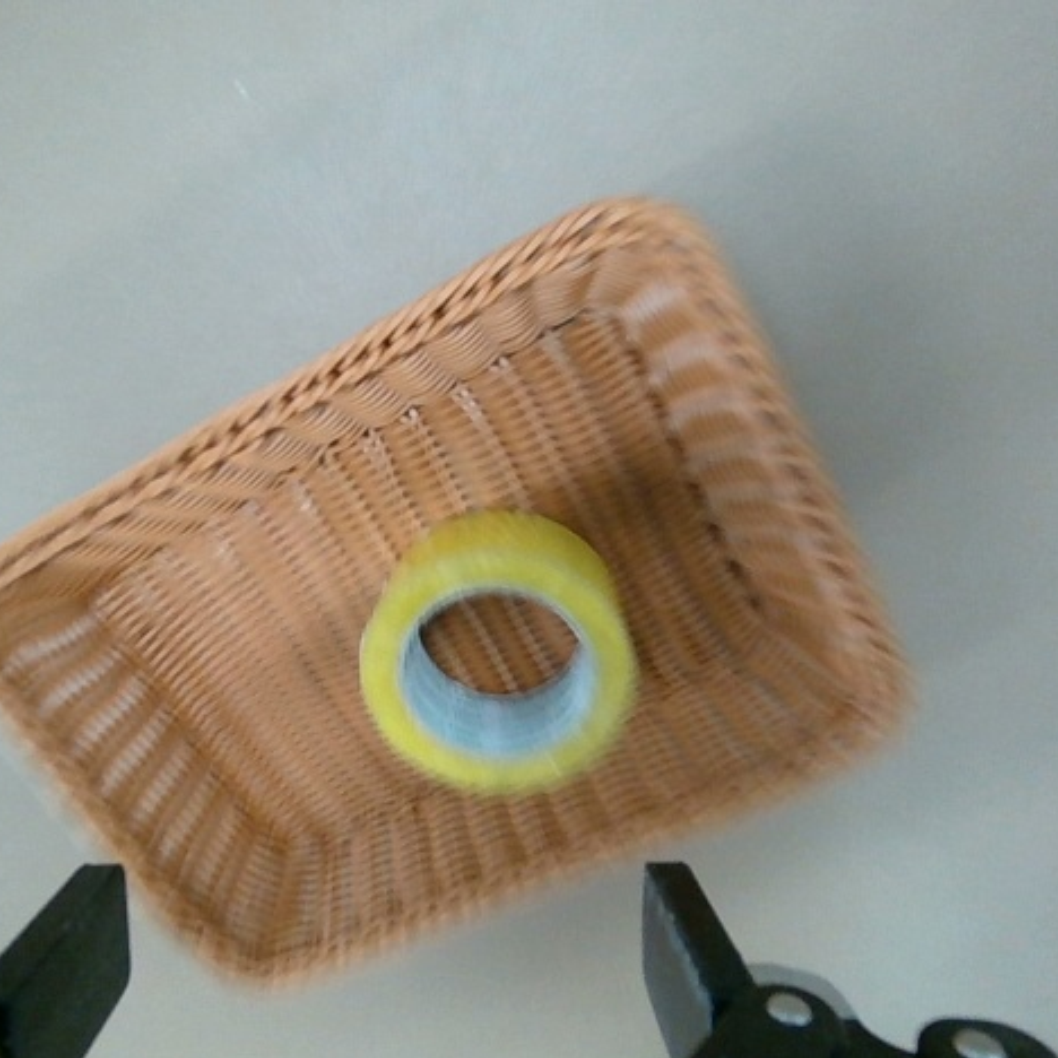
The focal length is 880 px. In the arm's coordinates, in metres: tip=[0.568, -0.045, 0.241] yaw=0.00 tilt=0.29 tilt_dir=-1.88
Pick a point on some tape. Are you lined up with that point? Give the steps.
Tape: at (473, 740)
Going straight down, the gripper lands at: (467, 499)
Gap right in the picture ≈ 0.004 m
Gap up in the picture ≈ -0.095 m
Picture right, in the arm's axes = (cos(yaw), sin(yaw)) = (cos(0.00), sin(0.00)) = (1.000, 0.000)
Picture up, in the arm's axes = (-sin(yaw), cos(yaw)) = (0.000, 1.000)
Move = gap right × picture right + gap up × picture up = 0.004 × (1.000, 0.000) + (-0.095) × (0.000, 1.000) = (0.004, -0.095) m
New position = tip + move = (0.568, -0.045) + (0.004, -0.095) = (0.572, -0.140) m
Length of the move = √(0.004² + (-0.095)²) = 0.095 m
Lined up (within 0.02 m)? 0.095 ≥ 0.02, so no
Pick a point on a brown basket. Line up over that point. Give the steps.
Brown basket: at (161, 634)
Going straight down, the gripper lands at: (467, 499)
Gap right in the picture ≈ -0.146 m
Gap up in the picture ≈ -0.066 m
Picture right, in the arm's axes = (cos(yaw), sin(yaw)) = (cos(0.00), sin(0.00)) = (1.000, 0.000)
Picture up, in the arm's axes = (-sin(yaw), cos(yaw)) = (0.000, 1.000)
Move = gap right × picture right + gap up × picture up = -0.146 × (1.000, 0.000) + (-0.066) × (0.000, 1.000) = (-0.146, -0.066) m
New position = tip + move = (0.568, -0.045) + (-0.146, -0.066) = (0.422, -0.111) m
Length of the move = √((-0.146)² + (-0.066)²) = 0.160 m
Lined up before moving (within 0.02 m)? 0.160 ≥ 0.02, so no
